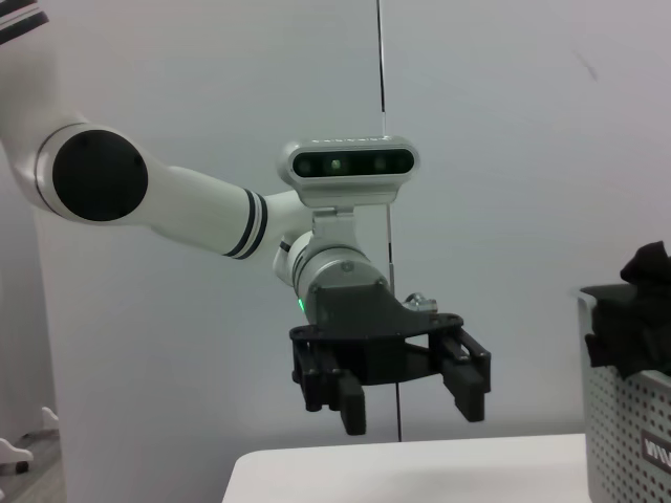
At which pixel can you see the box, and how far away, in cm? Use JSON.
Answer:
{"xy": [629, 420], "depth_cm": 47.0}

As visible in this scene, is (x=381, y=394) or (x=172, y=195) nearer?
(x=172, y=195)

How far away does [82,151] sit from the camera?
346 millimetres

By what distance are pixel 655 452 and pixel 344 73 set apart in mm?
477

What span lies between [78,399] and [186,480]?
15.8cm

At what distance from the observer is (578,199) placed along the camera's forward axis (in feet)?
2.389

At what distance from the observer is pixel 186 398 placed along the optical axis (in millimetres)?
749

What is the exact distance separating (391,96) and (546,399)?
0.399 m

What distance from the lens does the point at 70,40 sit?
2.283 feet

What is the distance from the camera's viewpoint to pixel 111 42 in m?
0.697

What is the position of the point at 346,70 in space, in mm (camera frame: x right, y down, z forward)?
(4, -202, 703)

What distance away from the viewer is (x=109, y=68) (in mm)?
700

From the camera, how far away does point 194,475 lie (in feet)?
2.495

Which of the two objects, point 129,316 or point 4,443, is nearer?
point 129,316

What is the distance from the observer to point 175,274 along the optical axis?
73.2cm

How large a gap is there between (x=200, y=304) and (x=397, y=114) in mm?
313

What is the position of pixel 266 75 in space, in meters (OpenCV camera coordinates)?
(-0.084, -0.196, 0.703)

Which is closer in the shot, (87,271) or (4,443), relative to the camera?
(87,271)
